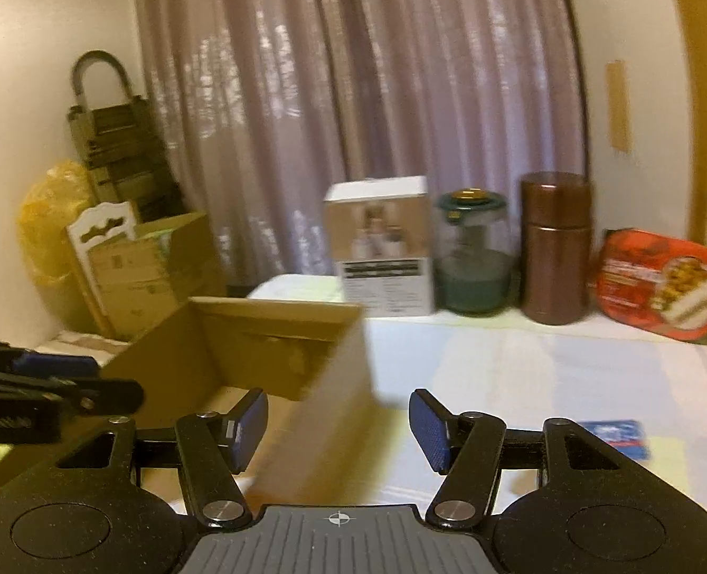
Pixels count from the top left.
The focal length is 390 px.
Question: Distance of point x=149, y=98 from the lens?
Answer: 1.68 m

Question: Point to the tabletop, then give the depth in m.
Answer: x=525, y=360, 0.44 m

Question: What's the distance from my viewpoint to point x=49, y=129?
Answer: 1.23 m

